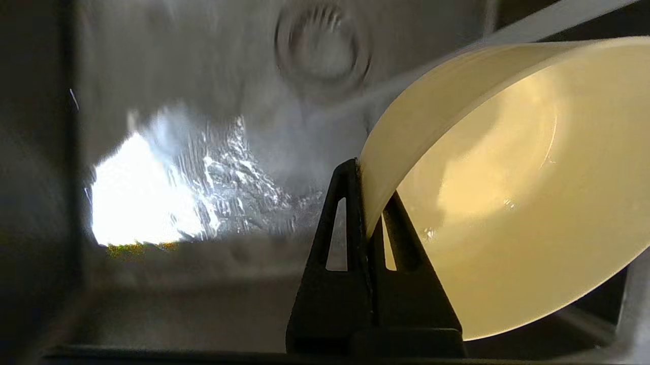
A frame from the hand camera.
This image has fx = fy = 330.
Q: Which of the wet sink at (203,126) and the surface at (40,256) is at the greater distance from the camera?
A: The wet sink at (203,126)
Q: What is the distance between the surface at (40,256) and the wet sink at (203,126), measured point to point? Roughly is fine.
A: 17cm
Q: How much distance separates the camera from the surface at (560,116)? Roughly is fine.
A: 14cm
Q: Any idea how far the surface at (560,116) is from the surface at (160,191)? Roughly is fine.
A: 33cm
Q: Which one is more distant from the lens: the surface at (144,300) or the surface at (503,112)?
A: The surface at (144,300)
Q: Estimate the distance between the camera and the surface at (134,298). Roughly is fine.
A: 31cm
